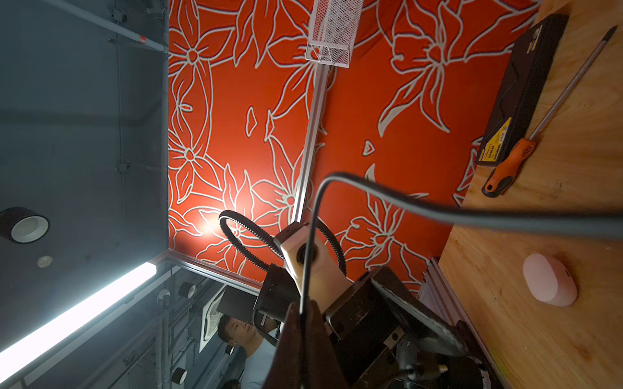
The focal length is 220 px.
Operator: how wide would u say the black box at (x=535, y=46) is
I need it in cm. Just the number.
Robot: 7.8
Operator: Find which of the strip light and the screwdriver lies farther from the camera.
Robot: strip light
